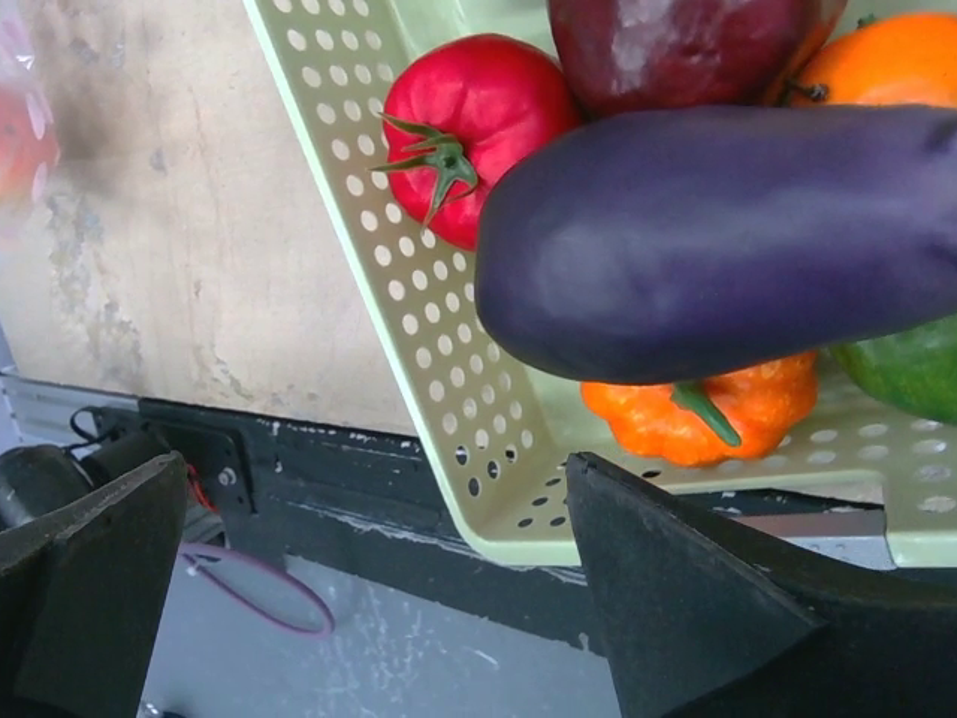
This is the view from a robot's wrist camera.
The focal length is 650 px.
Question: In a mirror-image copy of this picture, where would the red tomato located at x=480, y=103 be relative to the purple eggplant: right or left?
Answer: right

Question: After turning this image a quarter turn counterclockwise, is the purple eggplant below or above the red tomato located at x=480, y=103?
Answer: above

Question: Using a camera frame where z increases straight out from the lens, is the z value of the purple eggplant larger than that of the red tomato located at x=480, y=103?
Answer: no

